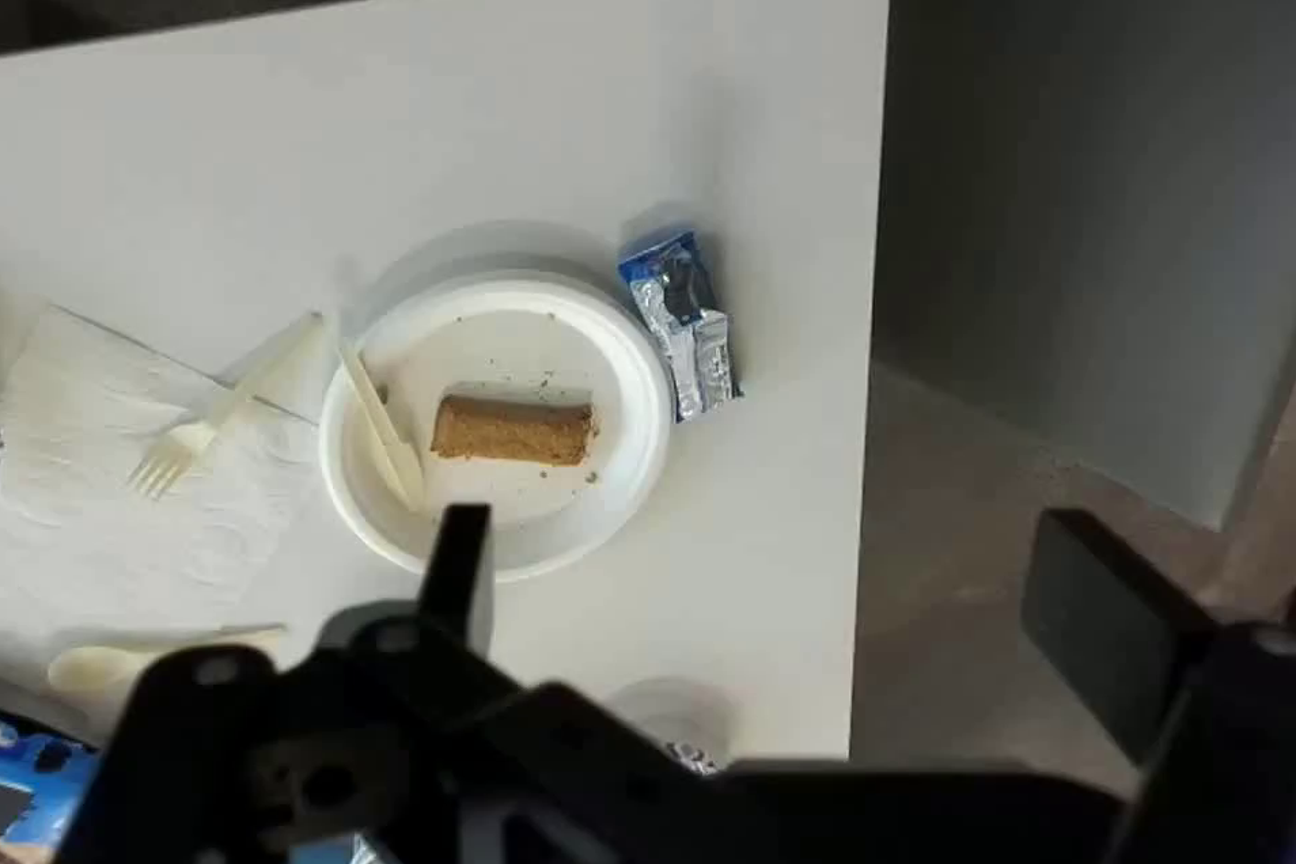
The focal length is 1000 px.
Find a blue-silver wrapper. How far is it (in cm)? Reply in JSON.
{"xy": [681, 321], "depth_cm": 59.1}
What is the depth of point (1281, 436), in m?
1.823
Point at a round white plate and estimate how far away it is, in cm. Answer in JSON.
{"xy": [651, 468], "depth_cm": 65.2}
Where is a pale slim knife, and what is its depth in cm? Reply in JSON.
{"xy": [381, 428], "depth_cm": 59.3}
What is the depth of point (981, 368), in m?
0.856
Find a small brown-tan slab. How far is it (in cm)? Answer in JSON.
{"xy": [514, 431], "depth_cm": 61.7}
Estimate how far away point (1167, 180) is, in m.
0.675
